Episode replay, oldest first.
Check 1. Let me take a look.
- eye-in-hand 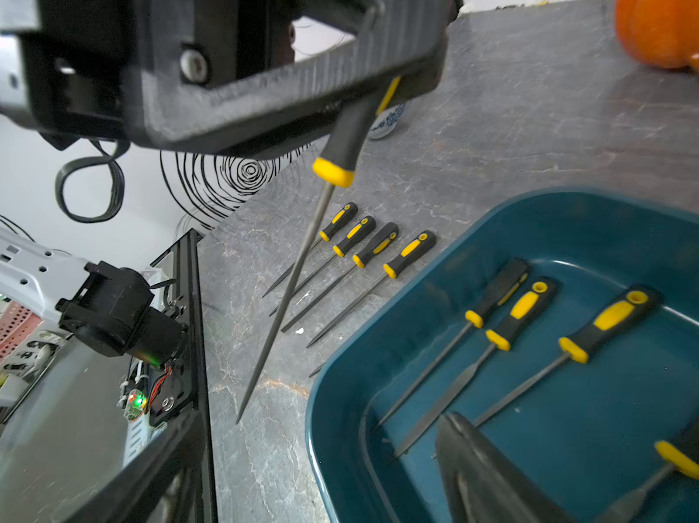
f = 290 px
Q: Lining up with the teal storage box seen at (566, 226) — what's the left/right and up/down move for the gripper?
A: 7in to the right and 1in up, then it's aligned.
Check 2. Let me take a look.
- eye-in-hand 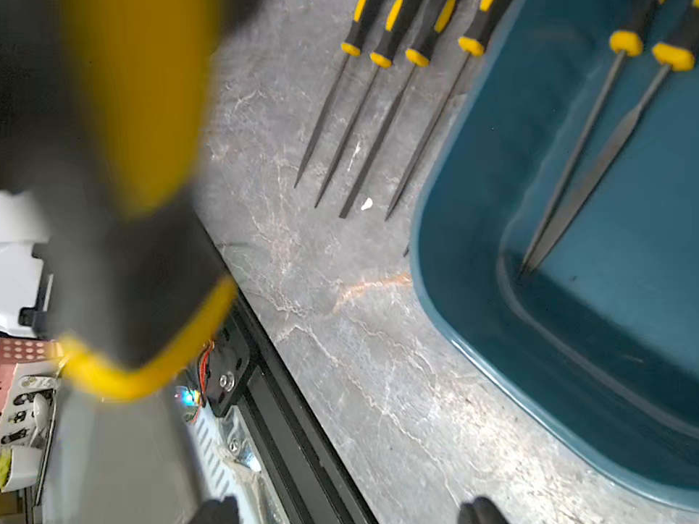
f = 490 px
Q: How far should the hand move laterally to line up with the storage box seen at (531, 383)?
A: Close to 3in to the right.
